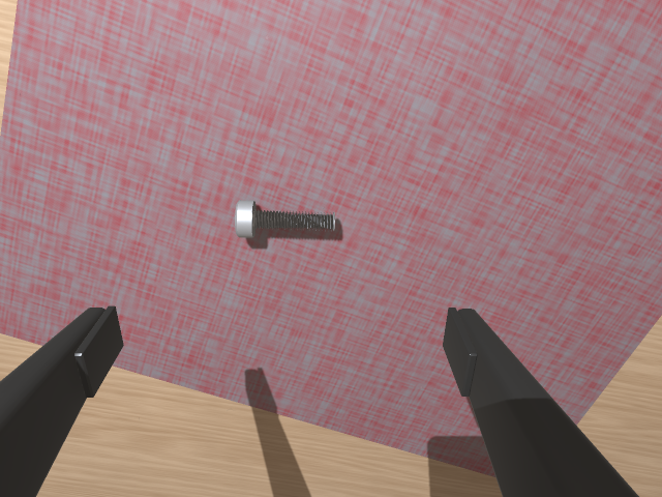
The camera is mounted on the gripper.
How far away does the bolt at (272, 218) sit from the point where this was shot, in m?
0.239 meters
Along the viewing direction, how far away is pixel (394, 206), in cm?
25.1 centimeters
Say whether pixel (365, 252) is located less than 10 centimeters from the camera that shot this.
nope
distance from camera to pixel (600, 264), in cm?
26.8 centimeters
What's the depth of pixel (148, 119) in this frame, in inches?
9.1 inches
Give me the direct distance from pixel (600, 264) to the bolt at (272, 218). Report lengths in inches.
7.3 inches
